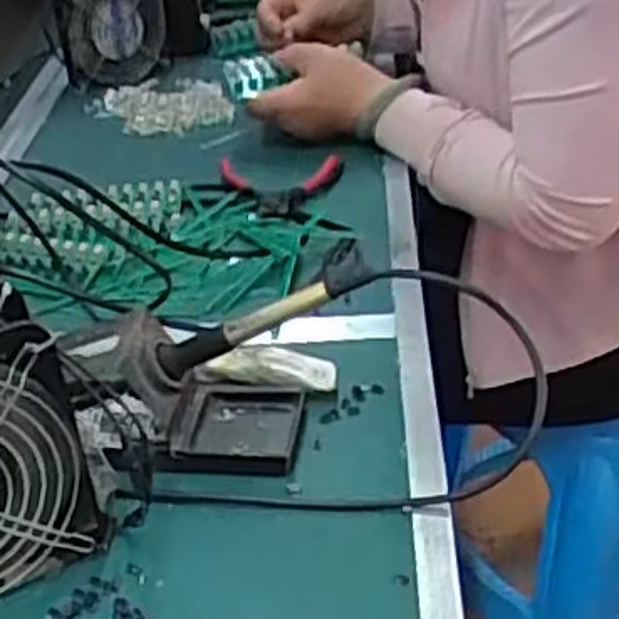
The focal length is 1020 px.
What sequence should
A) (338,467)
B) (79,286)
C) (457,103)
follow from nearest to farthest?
1. (338,467)
2. (79,286)
3. (457,103)

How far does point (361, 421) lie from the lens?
63.6cm

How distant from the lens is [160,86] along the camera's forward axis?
117.4cm

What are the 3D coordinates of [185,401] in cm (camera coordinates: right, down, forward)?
(-7.5, 5.5, 60.7)

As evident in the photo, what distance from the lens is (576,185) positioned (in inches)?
33.80

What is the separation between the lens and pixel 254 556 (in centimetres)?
53.5

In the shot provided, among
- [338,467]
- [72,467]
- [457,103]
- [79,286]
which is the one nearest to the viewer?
[72,467]

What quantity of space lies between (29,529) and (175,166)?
1.956 ft

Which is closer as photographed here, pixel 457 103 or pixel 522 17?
pixel 522 17

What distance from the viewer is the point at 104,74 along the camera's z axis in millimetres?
1198

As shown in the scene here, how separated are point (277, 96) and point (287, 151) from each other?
0.166 feet

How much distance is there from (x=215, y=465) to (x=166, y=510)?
43 mm

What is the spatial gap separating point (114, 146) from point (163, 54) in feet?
0.662

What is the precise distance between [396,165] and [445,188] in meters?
0.048

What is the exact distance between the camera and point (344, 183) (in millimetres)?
914

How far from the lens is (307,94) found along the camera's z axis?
981 mm

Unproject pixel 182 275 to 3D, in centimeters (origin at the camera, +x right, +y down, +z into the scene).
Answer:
(-9.9, -2.5, 79.3)

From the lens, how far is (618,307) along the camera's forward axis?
3.266ft

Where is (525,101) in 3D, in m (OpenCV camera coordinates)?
(0.165, -0.156, 0.846)

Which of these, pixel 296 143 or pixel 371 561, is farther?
pixel 296 143

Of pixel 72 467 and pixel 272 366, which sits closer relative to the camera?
pixel 72 467

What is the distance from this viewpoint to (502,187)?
3.096 feet

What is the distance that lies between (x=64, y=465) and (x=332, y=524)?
0.150 meters
